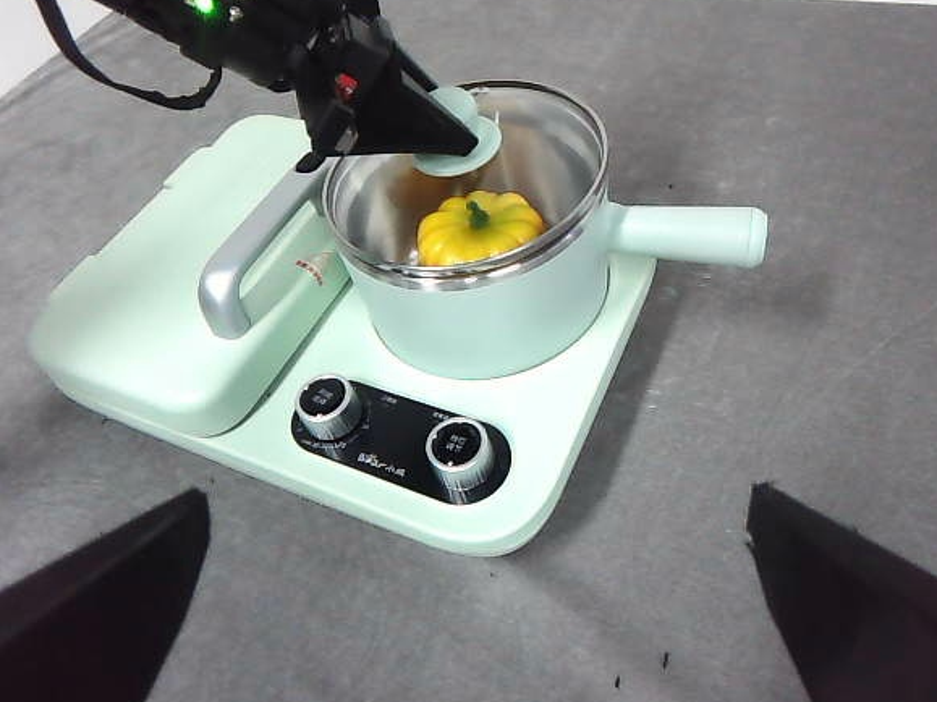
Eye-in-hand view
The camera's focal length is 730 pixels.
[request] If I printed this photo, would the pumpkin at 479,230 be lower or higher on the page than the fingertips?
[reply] higher
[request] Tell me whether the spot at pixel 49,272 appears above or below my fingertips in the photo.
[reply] above
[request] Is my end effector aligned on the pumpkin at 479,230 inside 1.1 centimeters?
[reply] no
